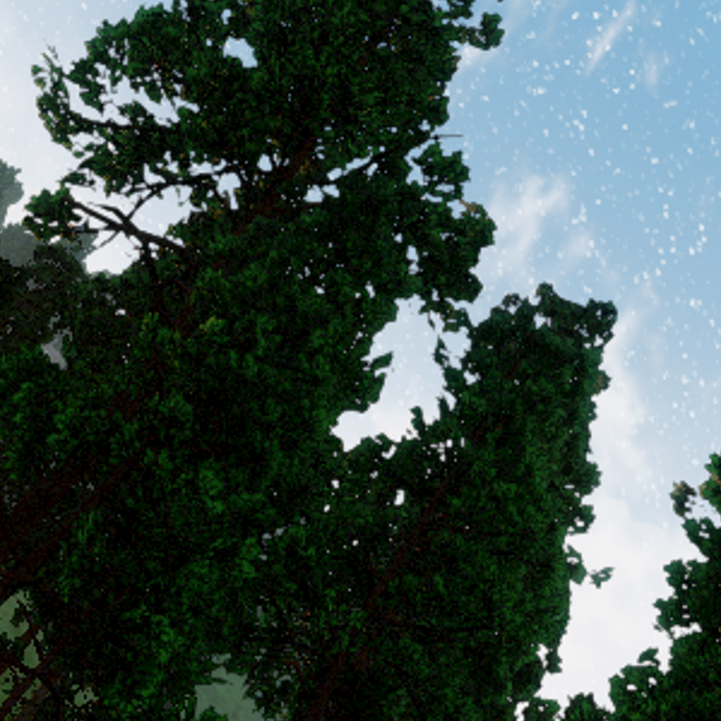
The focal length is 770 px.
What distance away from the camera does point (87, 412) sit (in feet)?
71.9

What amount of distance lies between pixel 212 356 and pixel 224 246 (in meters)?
4.66

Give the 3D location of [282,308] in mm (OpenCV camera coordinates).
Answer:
(-2391, -1736, 23465)

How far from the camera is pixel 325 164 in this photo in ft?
131

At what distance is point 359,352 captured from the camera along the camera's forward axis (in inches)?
941

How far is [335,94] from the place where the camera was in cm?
2641

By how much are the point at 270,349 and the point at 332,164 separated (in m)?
20.2

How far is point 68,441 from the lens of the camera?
22.9 m

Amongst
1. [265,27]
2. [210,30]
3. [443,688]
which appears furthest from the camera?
[210,30]

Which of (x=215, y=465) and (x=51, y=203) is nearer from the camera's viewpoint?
(x=215, y=465)

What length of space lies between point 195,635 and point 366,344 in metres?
10.5

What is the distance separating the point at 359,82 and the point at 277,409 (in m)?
12.2

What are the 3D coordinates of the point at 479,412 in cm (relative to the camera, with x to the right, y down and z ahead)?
(362, 135, 2423)

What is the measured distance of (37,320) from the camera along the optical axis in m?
51.4

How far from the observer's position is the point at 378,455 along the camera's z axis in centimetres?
2639

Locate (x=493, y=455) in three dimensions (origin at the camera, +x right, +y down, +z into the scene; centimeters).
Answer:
(407, 265, 2454)

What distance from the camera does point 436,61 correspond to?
3884 cm

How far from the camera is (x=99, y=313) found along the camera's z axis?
40981mm

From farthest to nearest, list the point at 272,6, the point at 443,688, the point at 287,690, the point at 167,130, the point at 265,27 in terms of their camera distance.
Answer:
the point at 287,690, the point at 167,130, the point at 272,6, the point at 265,27, the point at 443,688

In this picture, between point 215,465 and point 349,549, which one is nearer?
point 215,465

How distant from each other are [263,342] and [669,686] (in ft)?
39.8

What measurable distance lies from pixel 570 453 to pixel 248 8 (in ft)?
91.7
